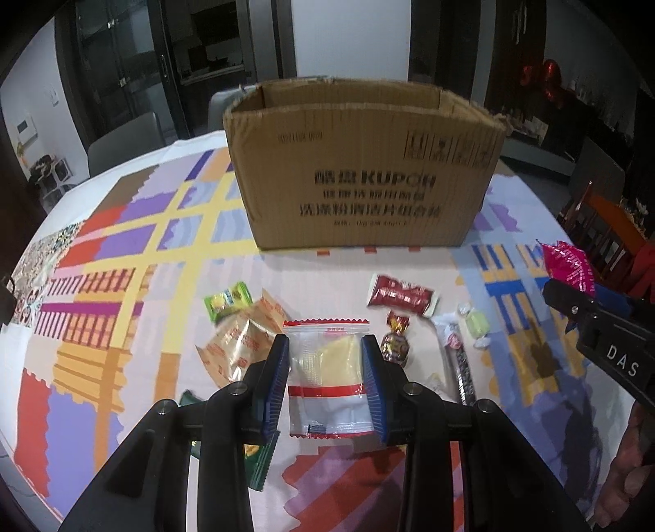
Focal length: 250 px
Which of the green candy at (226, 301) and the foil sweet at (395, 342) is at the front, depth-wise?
The foil sweet
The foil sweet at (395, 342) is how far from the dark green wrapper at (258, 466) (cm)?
14.3 cm
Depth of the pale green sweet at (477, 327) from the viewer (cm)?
19.5 cm
